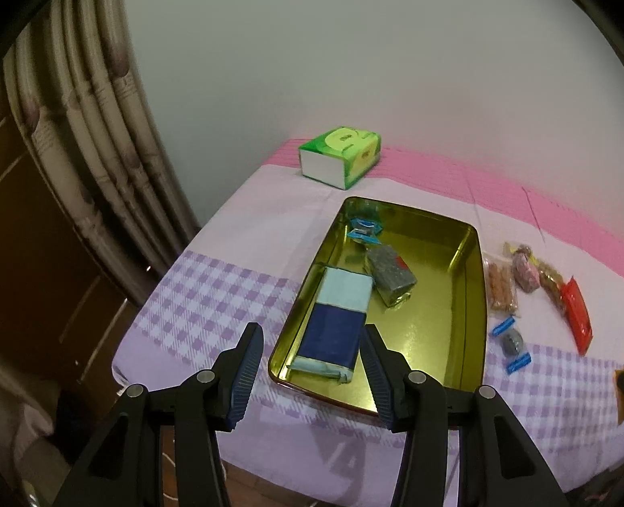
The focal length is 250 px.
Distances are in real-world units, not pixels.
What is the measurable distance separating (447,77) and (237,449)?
0.642 m

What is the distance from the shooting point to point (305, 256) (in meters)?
0.315

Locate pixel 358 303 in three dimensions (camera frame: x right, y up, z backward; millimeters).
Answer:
(47, -50, -247)

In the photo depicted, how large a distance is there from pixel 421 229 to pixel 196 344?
1.023 ft

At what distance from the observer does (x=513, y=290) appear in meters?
0.235

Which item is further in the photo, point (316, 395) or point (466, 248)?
point (466, 248)

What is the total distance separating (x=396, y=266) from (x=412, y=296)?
1.64 inches

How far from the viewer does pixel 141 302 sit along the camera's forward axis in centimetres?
82.8

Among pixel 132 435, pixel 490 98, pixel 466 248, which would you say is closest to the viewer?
pixel 132 435

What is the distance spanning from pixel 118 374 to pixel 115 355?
2.6 centimetres

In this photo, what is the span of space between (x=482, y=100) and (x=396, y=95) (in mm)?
184

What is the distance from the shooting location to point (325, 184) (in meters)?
0.422

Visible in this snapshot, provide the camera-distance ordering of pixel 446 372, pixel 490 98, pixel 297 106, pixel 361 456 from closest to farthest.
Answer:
1. pixel 361 456
2. pixel 446 372
3. pixel 490 98
4. pixel 297 106

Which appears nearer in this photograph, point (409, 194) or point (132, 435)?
point (132, 435)

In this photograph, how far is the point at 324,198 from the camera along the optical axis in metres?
0.394

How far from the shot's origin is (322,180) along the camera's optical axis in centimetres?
42.2

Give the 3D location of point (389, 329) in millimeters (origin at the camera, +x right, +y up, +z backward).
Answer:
(81, -79, -241)

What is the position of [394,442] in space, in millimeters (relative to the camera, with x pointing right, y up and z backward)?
(74, -165, -164)

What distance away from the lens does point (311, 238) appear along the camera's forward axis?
1.105 feet

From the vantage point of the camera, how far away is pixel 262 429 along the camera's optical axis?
0.182 metres

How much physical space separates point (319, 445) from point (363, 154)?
16.36 inches

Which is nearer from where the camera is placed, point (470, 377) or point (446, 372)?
point (470, 377)

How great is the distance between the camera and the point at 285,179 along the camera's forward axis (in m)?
0.444
